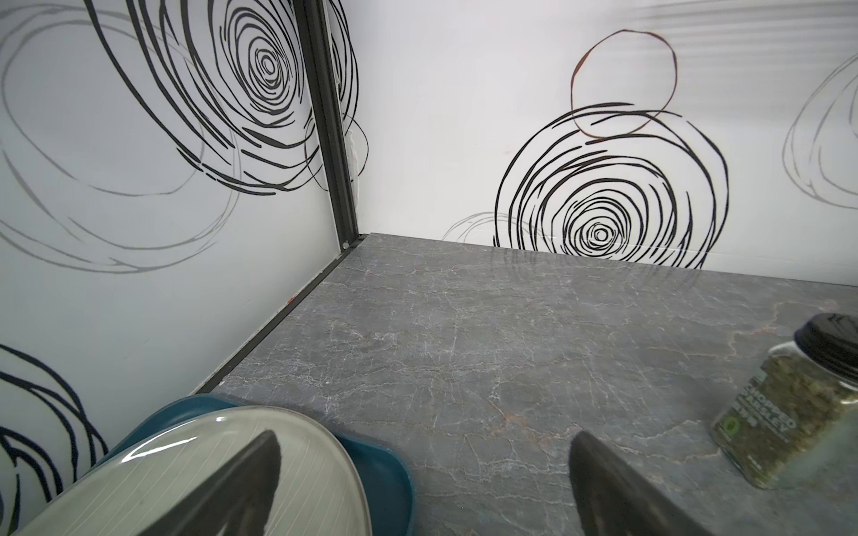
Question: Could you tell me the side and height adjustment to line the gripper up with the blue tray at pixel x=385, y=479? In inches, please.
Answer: left by 1.1in and down by 4.5in

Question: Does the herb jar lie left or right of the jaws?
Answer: right

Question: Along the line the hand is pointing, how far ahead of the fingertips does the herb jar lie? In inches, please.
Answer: 2.3in

